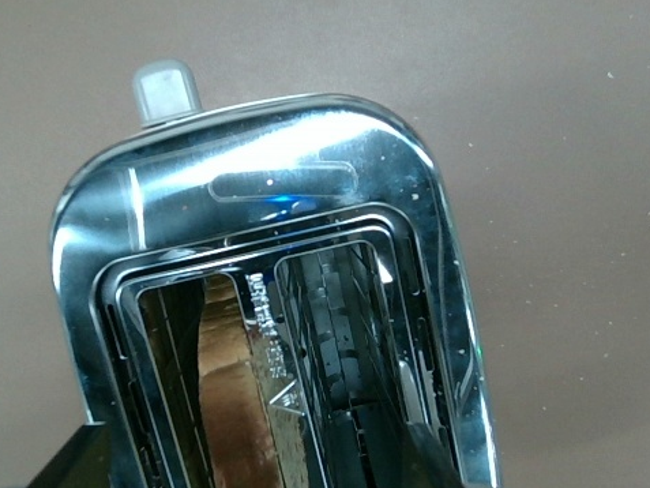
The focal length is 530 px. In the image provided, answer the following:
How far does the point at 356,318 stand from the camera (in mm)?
222

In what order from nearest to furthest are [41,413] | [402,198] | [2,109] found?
[402,198]
[2,109]
[41,413]

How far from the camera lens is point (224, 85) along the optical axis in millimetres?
353

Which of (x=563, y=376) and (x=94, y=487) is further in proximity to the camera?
(x=563, y=376)

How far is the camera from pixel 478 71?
36.4cm

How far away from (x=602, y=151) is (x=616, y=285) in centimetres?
9.8

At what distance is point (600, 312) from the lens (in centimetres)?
39.8

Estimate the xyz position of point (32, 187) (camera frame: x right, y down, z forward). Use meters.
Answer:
(-0.205, -0.039, 0.354)

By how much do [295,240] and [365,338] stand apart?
0.190 feet

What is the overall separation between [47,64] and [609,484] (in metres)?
0.516

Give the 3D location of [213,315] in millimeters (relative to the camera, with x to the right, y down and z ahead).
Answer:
(-44, 28, 205)

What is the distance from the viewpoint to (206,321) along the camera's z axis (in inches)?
8.04

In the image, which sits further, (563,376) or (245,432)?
(563,376)

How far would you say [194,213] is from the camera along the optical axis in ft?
0.600

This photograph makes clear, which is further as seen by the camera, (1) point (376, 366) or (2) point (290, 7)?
(2) point (290, 7)

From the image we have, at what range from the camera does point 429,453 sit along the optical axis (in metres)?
0.134

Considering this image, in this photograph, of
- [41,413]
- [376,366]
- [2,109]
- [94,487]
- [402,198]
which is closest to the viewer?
[94,487]

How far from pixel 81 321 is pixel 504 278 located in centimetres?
29.7

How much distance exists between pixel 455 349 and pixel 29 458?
352 millimetres

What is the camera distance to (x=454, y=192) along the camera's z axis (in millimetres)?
378

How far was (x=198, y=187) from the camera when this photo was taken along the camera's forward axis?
182 mm

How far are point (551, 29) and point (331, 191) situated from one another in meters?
0.265

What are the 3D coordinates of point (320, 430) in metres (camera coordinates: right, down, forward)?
(-0.002, 0.078, 0.221)
